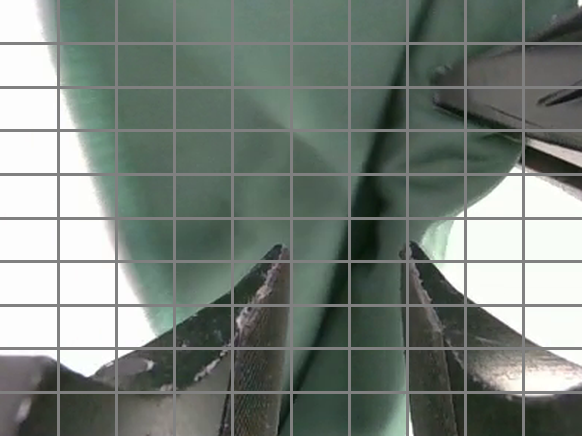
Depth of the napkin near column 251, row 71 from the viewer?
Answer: 0.152 m.
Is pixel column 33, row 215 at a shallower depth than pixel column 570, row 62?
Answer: Yes.
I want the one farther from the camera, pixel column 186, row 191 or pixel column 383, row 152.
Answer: Pixel column 383, row 152.
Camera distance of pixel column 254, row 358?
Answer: 0.092 m.
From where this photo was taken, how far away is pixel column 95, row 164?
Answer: 0.135 m.
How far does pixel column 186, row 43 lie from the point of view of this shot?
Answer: 0.140 m.
